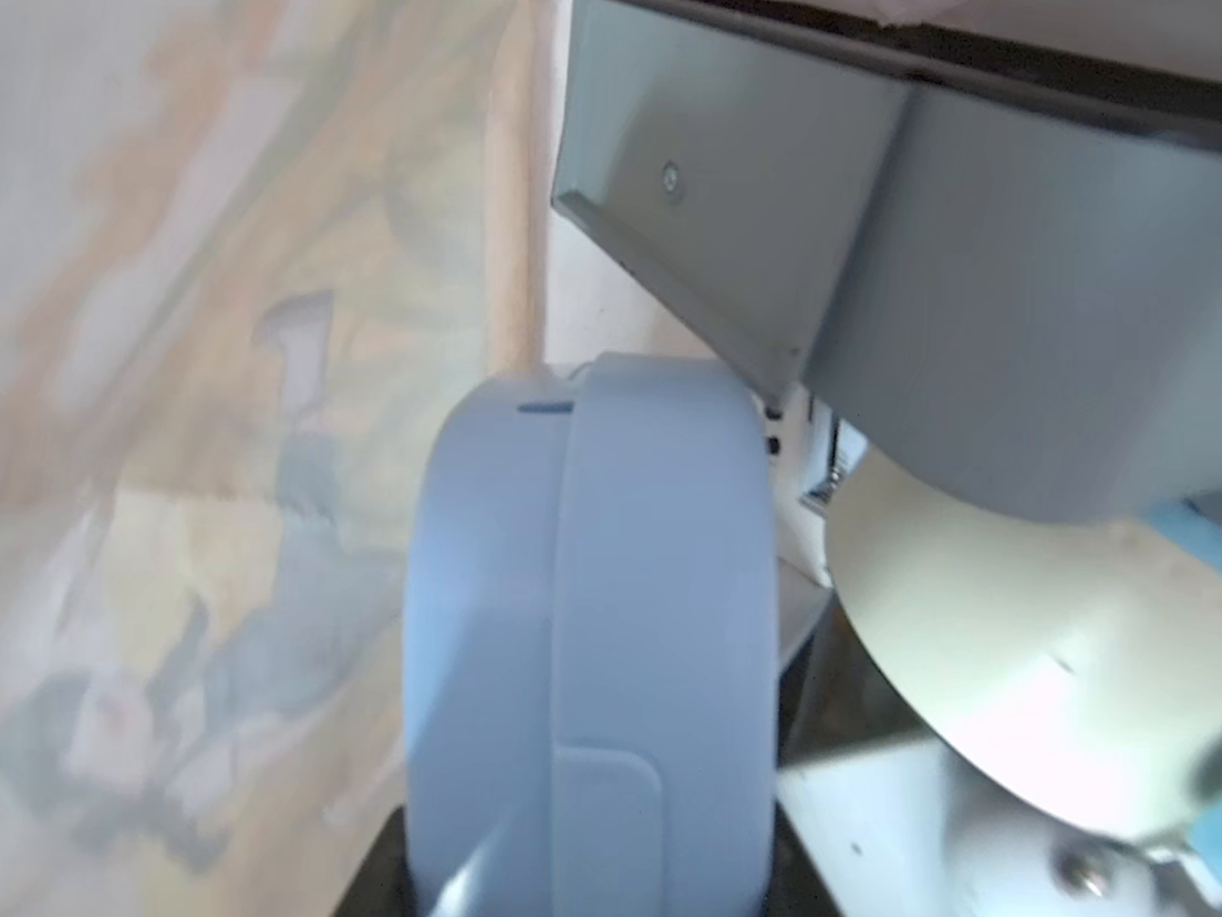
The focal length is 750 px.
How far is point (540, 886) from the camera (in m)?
0.070
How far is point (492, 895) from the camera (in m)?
0.071
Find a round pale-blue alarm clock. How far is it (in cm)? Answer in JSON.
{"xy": [590, 632], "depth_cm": 7.0}
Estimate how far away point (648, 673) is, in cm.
6.9
